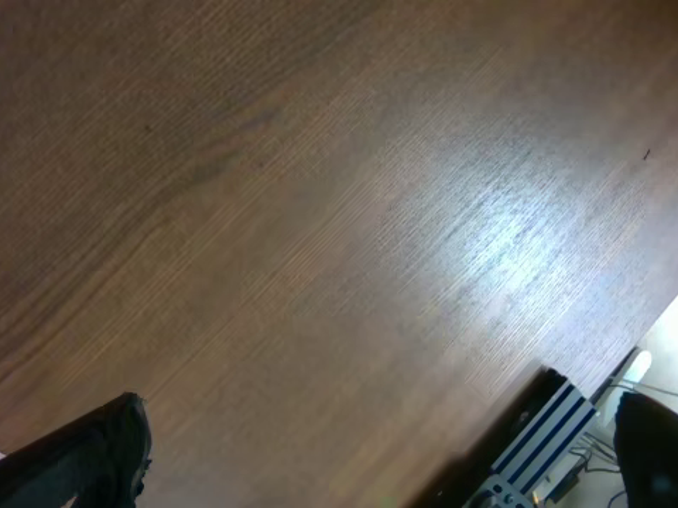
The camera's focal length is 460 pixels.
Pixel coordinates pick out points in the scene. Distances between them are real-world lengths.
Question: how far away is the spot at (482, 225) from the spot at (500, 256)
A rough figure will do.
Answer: ~3 centimeters

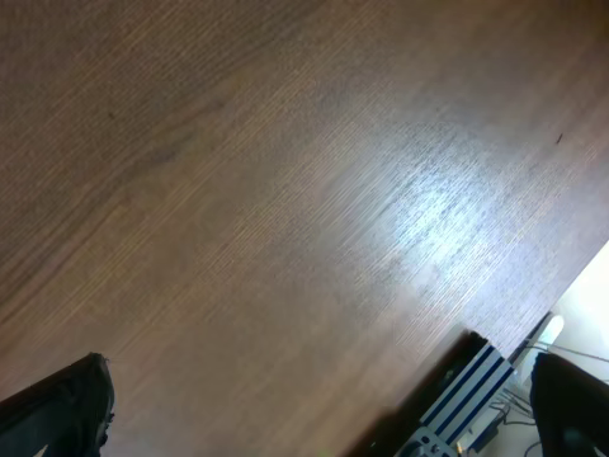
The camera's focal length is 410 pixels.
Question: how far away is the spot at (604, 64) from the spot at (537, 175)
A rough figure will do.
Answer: ~13 centimeters

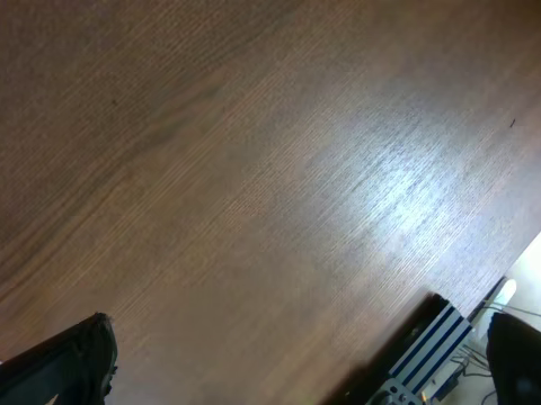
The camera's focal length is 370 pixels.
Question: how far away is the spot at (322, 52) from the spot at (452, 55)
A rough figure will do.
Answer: ~14 centimeters

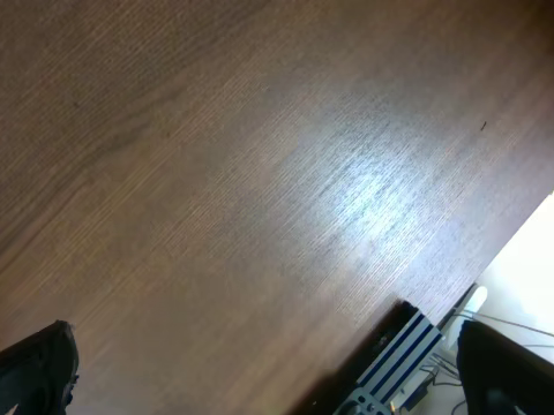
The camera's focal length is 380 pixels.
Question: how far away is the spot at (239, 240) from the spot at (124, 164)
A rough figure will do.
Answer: ~12 centimeters

